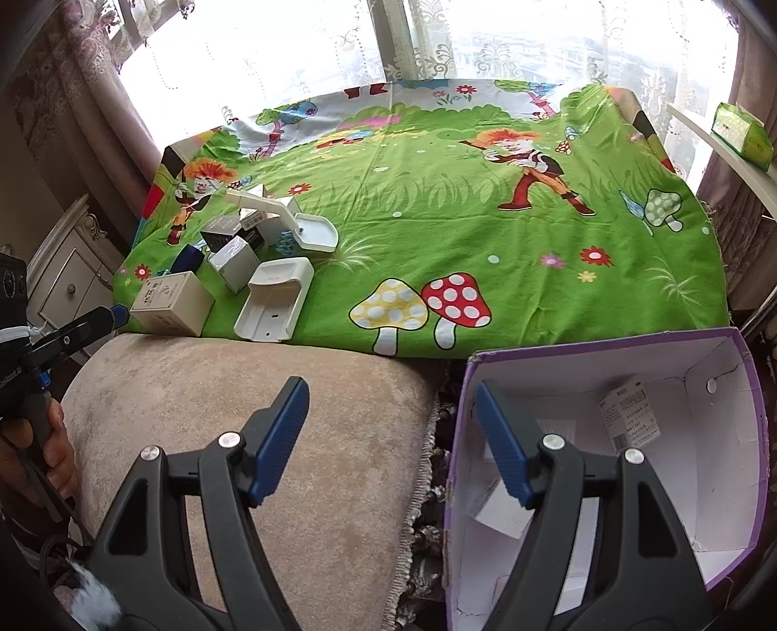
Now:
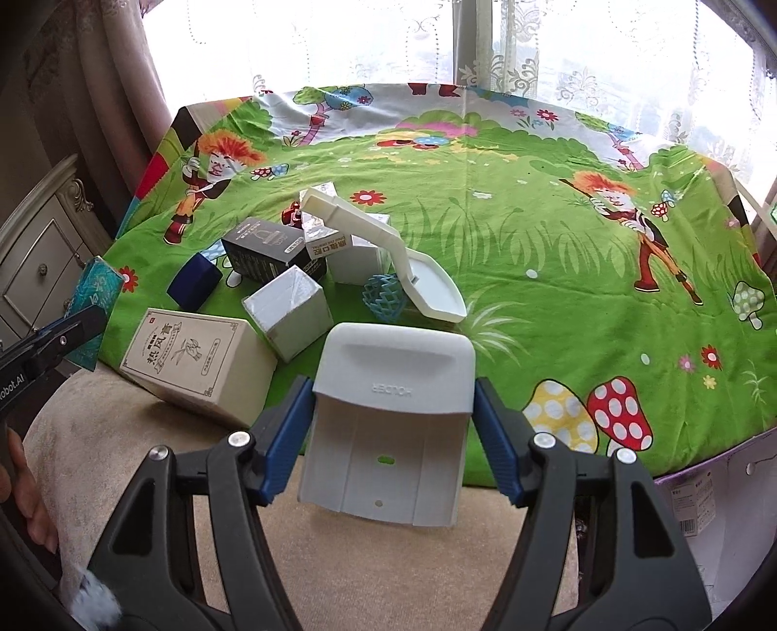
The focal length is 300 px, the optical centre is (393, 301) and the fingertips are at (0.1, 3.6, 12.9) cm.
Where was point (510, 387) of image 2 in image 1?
[359, 285]
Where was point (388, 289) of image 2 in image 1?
[286, 238]
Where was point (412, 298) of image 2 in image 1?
[297, 240]
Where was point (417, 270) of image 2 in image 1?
[310, 226]
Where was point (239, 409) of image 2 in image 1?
[192, 316]
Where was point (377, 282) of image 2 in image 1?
[282, 236]
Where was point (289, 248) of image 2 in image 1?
[235, 227]
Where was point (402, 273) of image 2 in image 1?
[291, 226]
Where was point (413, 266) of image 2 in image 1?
[303, 223]
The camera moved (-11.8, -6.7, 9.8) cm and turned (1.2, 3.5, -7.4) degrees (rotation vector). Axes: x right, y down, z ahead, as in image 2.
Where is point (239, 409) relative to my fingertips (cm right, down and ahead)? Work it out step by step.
Match in image 1: (192, 316)
Lens distortion: too large to triangulate
Depth by eye: about 14.1 cm
Right of the camera: about -8.5 cm
Down from the camera: about 6.0 cm
From the fingertips = (right, down, depth) - fingertips = (-8.5, 6.0, 14.1) - (0.1, 3.6, 12.9) = (-8.6, 2.4, 1.2) cm
Would the fingertips close on that exact spot? no
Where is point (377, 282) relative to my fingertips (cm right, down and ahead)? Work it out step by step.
Match in image 1: (282, 236)
Lens distortion: too large to triangulate
Depth by eye: about 19.8 cm
Right of the camera = (x - centre x) * depth / focal length = (377 - 393) * 19.8 / 300 = -1.1 cm
Down from the camera = (y - centre y) * depth / focal length = (282 - 301) * 19.8 / 300 = -1.3 cm
From the fingertips = (right, down, depth) - fingertips = (-1.1, -1.3, 19.8) - (0.1, 3.6, 12.9) = (-1.2, -4.9, 6.9) cm
Would the fingertips close on that exact spot? no
